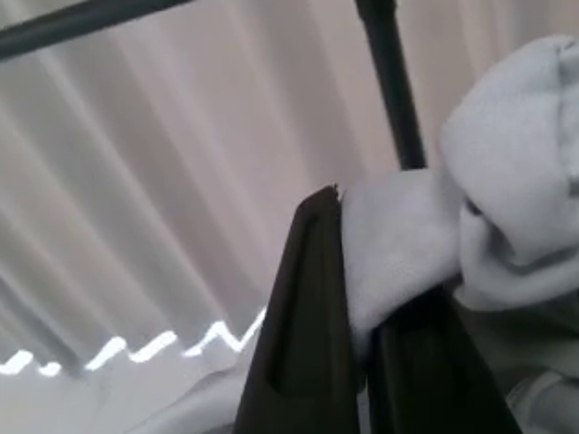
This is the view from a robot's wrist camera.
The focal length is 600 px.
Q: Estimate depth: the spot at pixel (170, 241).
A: 140.4 cm
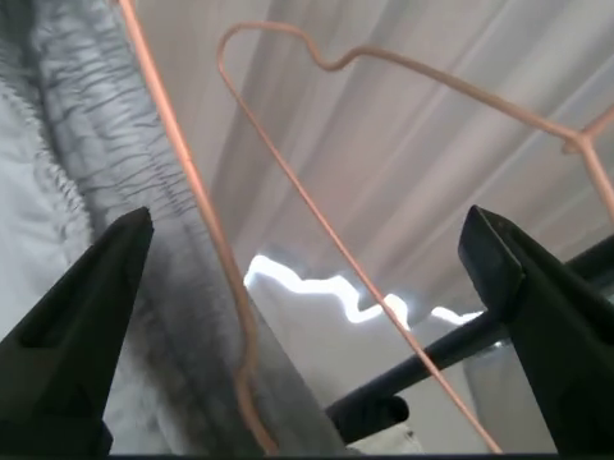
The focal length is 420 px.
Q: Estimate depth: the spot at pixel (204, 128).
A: 86.7 cm
